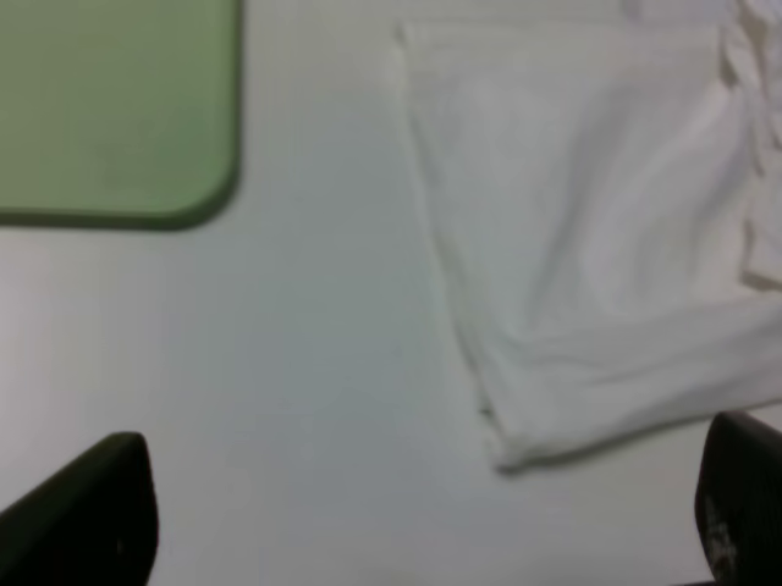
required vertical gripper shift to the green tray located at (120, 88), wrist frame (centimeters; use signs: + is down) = -3.5
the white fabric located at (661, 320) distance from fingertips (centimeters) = 26.1
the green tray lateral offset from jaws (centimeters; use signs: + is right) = -11.4
